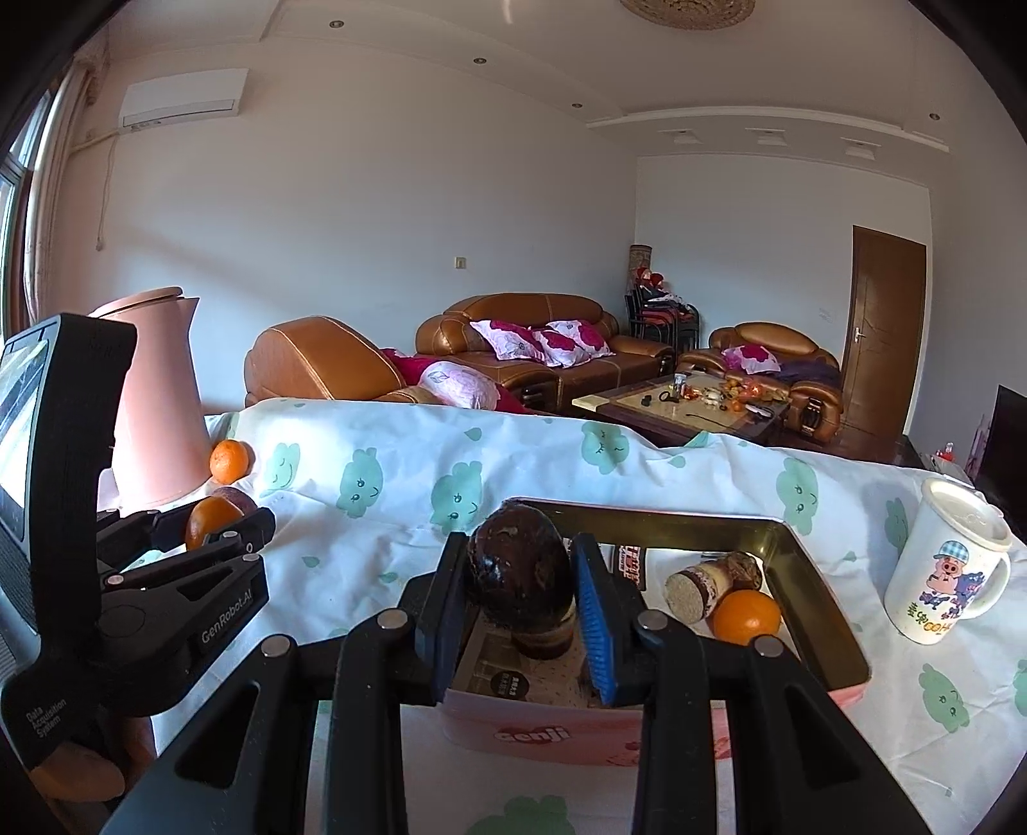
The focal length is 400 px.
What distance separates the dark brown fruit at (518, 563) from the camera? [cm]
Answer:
The dark brown fruit at (518, 563) sits about 10.2 cm away.
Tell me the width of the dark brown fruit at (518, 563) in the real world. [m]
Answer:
Just about 0.029 m.
